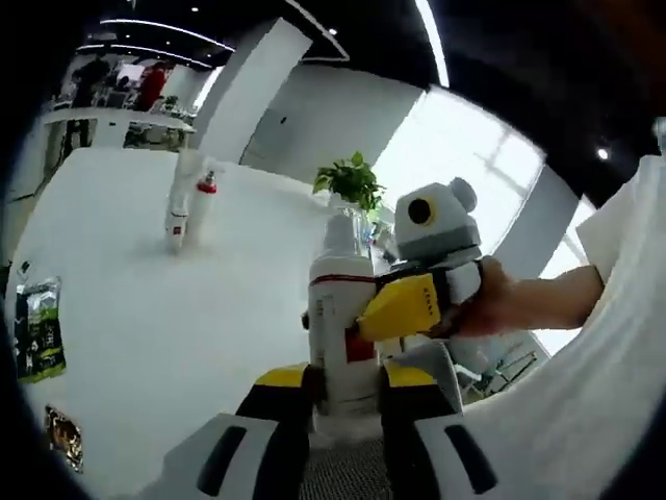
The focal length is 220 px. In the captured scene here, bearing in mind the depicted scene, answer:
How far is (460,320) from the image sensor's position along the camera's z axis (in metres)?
0.198

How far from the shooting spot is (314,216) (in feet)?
3.335

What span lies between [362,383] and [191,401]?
21.0 centimetres

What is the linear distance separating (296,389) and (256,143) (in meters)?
3.869

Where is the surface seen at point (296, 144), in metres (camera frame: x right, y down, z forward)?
(-0.677, -1.724, 2.791)

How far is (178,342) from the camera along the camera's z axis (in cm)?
21.0

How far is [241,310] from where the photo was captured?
0.325 metres

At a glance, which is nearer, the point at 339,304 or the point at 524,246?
the point at 339,304

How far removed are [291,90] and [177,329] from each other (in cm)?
388.2

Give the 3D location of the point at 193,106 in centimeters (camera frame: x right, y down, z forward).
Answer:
(-363.6, -380.6, 334.0)

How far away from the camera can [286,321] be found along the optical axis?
1.206 ft

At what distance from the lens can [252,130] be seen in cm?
236.9

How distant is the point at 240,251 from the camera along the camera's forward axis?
0.459 meters

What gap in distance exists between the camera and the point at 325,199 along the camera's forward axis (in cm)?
152.7

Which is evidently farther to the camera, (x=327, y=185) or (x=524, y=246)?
(x=524, y=246)

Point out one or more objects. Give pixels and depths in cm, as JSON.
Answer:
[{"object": "white bottle", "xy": [341, 314], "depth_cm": 9.7}, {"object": "counter", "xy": [156, 314], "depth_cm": 21.4}]

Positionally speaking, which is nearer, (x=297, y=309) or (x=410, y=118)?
(x=297, y=309)

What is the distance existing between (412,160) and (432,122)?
612 millimetres
